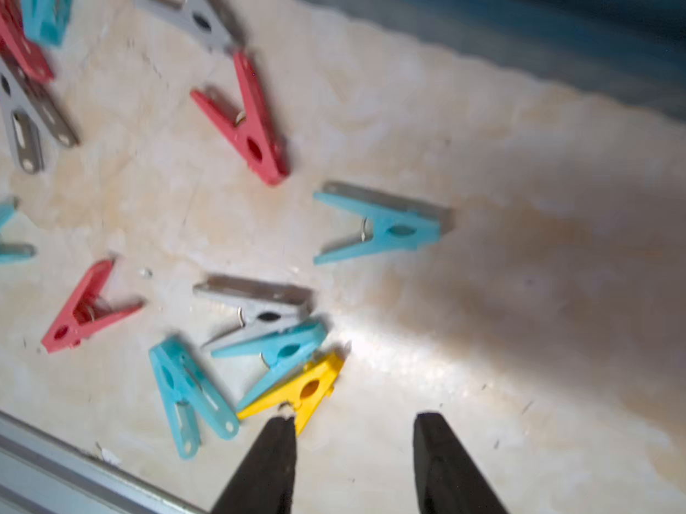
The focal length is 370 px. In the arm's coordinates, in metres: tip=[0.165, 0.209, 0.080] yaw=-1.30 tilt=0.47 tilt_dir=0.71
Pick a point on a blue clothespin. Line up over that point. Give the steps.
Blue clothespin: pixel (275, 347)
Where the gripper would land: (386, 347)
Offset right in the picture ≈ -0.050 m
Offset up in the picture ≈ 0.000 m
Picture right, in the arm's axes = (cos(yaw), sin(yaw)) = (cos(-1.30), sin(-1.30)) = (0.267, -0.964)
Picture up, in the arm's axes = (-sin(yaw), cos(yaw)) = (0.964, 0.267)
Move = offset right × picture right + offset up × picture up = -0.050 × (0.267, -0.964) + 0.000 × (0.964, 0.267) = (-0.013, 0.048) m
New position = tip + move = (0.165, 0.209) + (-0.013, 0.048) = (0.152, 0.257) m
Length of the move = √((-0.013)² + 0.048²) = 0.050 m
Lined up already (within 0.02 m)? 0.050 ≥ 0.02, so no
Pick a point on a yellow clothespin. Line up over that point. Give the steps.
Yellow clothespin: pixel (304, 388)
Where the gripper would land: (386, 347)
Offset right in the picture ≈ -0.036 m
Offset up in the picture ≈ -0.018 m
Picture right, in the arm's axes = (cos(yaw), sin(yaw)) = (cos(-1.30), sin(-1.30)) = (0.267, -0.964)
Picture up, in the arm's axes = (-sin(yaw), cos(yaw)) = (0.964, 0.267)
Move = offset right × picture right + offset up × picture up = -0.036 × (0.267, -0.964) + (-0.018) × (0.964, 0.267) = (-0.027, 0.030) m
New position = tip + move = (0.165, 0.209) + (-0.027, 0.030) = (0.138, 0.239) m
Length of the move = √((-0.027)² + 0.030²) = 0.040 m
Lined up already (within 0.02 m)? 0.040 ≥ 0.02, so no
